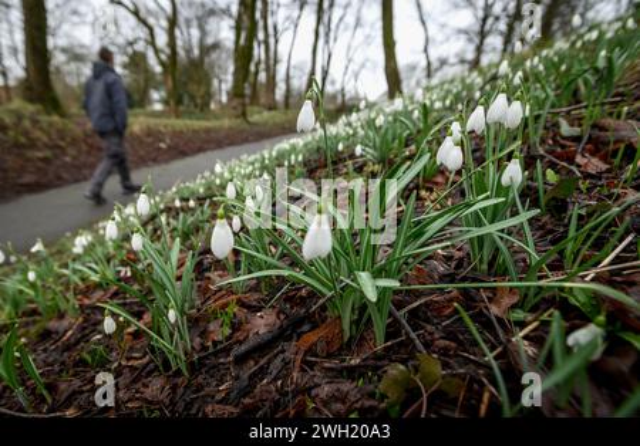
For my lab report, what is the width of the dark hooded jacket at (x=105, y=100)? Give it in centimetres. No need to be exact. 47 centimetres.
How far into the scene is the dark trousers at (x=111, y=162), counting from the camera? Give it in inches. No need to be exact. 190 inches.
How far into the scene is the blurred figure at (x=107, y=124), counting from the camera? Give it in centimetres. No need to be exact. 486 centimetres.
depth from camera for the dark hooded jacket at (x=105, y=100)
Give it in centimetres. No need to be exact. 485 centimetres.
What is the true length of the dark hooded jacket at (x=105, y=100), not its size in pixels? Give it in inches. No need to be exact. 32 inches.
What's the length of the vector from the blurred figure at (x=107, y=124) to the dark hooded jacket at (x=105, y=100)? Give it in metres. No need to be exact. 0.27 metres.
